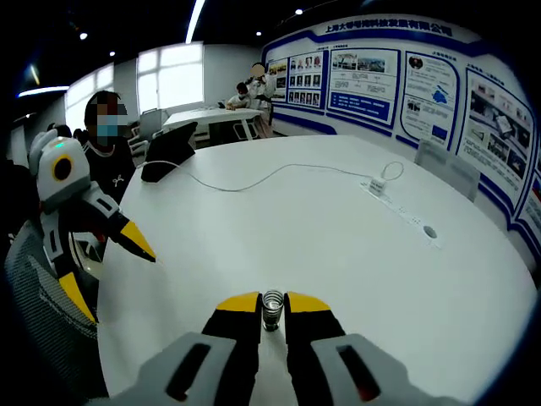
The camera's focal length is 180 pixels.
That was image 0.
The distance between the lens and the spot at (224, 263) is 0.7 feet.
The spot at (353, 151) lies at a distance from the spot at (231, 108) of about 6.8 feet.
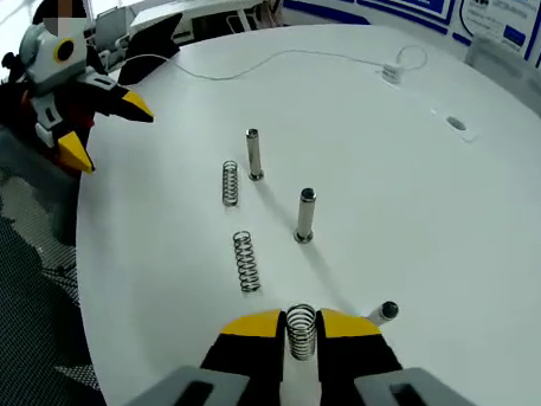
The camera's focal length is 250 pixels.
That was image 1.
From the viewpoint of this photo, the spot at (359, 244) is 0.7 feet away.
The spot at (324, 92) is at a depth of 1.3 feet.
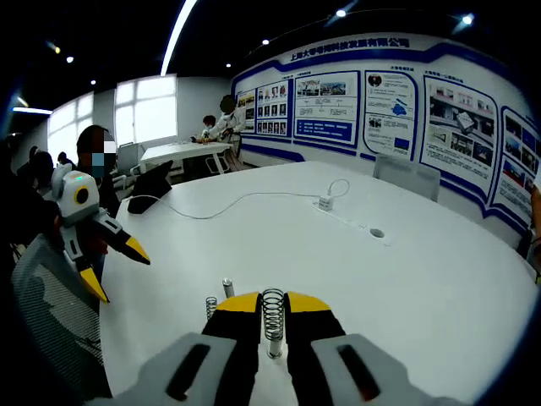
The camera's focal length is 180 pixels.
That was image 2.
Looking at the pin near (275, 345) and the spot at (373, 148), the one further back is the spot at (373, 148).
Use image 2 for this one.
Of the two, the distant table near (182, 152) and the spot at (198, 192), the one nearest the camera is the spot at (198, 192).
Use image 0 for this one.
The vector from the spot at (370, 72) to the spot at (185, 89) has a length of 12.6 feet.
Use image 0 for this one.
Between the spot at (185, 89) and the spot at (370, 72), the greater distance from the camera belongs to the spot at (185, 89).
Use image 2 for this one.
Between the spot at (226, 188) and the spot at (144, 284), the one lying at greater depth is the spot at (226, 188).
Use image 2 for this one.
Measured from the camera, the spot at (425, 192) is 2.4 feet away.
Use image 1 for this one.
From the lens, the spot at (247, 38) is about 2.1 feet away.
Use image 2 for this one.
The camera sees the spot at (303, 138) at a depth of 8.7 feet.
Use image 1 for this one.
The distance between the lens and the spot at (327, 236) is 0.7 feet.
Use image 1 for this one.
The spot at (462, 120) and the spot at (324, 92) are 0.9 feet apart.
